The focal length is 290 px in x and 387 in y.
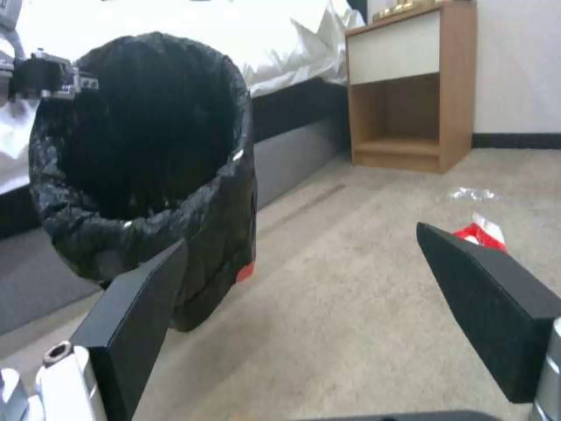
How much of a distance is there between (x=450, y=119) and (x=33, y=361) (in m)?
1.33

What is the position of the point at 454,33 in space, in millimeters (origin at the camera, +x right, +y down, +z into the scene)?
(612, -459, 1000)

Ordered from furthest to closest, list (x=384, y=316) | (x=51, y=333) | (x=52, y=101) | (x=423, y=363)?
(x=51, y=333)
(x=384, y=316)
(x=423, y=363)
(x=52, y=101)

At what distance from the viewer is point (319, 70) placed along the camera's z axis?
1.14 m

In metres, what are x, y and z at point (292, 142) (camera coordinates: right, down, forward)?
(0.051, -0.201, 1.205)

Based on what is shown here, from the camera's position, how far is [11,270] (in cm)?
68.3

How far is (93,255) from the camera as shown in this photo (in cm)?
30.1

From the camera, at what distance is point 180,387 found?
483mm

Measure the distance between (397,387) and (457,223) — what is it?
0.48m

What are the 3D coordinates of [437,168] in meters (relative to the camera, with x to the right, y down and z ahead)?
(0.591, -0.108, 1.074)

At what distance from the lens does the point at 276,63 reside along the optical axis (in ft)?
3.31

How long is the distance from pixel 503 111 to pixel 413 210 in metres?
0.63

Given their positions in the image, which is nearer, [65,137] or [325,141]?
[65,137]

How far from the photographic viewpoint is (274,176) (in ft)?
3.72

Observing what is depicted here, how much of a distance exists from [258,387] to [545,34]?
4.242ft

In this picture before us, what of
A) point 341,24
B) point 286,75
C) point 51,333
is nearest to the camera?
point 51,333

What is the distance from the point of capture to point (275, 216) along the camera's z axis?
3.345 ft

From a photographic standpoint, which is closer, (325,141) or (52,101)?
(52,101)

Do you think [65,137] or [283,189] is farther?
[283,189]

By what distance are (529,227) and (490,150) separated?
602 mm

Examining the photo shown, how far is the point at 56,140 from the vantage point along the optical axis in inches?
14.19

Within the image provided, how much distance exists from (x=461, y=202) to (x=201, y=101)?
2.592 ft

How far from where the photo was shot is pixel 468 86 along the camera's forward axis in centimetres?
113.5
